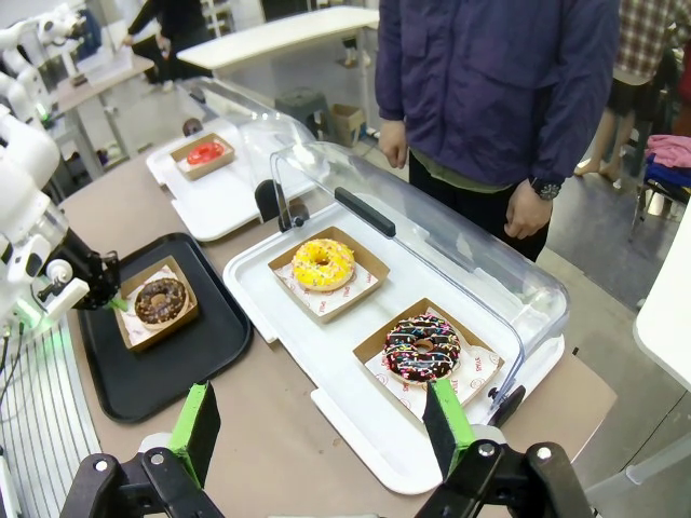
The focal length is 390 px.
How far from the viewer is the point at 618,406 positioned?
1.164 metres

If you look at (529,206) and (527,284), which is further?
(529,206)

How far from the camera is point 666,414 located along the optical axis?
1079 millimetres

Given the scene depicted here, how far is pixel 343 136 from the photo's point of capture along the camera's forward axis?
2431 millimetres

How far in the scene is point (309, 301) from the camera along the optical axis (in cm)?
56.0

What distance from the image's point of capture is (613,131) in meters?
1.816

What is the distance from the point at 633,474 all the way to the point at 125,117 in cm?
370.2

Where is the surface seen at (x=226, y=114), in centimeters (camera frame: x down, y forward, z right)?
(-27.1, 64.2, -21.4)

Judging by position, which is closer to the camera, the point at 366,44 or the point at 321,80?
the point at 366,44

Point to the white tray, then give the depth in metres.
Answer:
(324, 406), 0.434 metres

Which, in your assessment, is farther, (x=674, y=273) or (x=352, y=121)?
(x=352, y=121)

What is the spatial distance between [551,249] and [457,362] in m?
1.564

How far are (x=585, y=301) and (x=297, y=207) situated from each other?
1.446 m

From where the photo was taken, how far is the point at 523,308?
0.334 m

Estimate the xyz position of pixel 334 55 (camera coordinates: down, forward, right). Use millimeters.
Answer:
(-1448, 2419, -82)

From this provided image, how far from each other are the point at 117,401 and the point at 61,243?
9.54 inches

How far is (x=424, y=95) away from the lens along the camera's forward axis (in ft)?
2.076

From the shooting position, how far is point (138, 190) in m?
0.859
